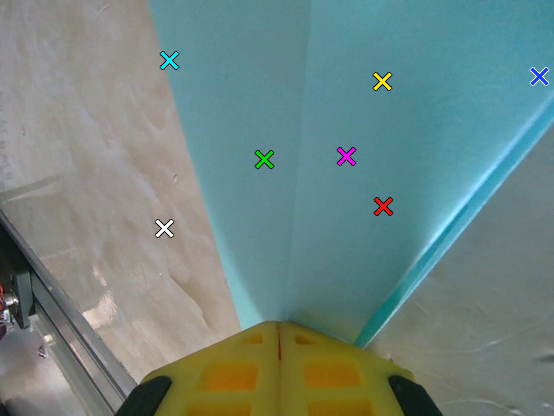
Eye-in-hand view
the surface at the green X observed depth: 8.5 centimeters
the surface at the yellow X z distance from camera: 6.2 centimeters
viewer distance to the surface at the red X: 6.8 centimeters
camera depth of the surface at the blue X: 4.8 centimeters
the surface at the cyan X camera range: 9.9 centimeters
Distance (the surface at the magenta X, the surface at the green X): 2.3 centimeters
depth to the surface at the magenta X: 7.0 centimeters
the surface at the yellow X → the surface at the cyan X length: 6.6 centimeters
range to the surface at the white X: 12.1 centimeters
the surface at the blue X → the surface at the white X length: 11.0 centimeters
